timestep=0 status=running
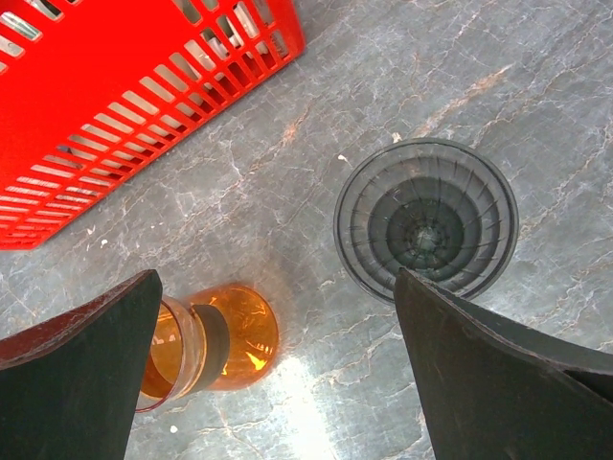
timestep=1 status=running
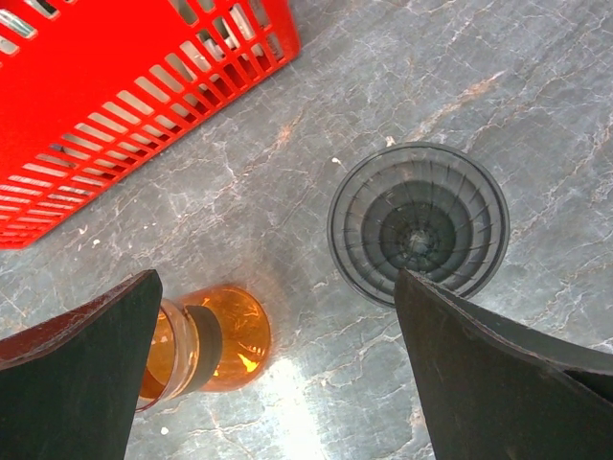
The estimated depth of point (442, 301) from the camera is 111 mm.
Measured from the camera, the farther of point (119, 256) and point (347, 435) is point (119, 256).
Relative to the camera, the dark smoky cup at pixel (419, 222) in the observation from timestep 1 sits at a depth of 319 mm.
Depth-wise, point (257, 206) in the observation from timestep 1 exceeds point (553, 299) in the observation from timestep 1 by 79 mm.
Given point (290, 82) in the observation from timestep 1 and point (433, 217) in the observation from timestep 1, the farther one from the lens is point (290, 82) in the observation from timestep 1.
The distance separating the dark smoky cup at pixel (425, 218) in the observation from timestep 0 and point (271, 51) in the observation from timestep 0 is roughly 191 mm.
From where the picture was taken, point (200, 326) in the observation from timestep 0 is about 253 mm away.
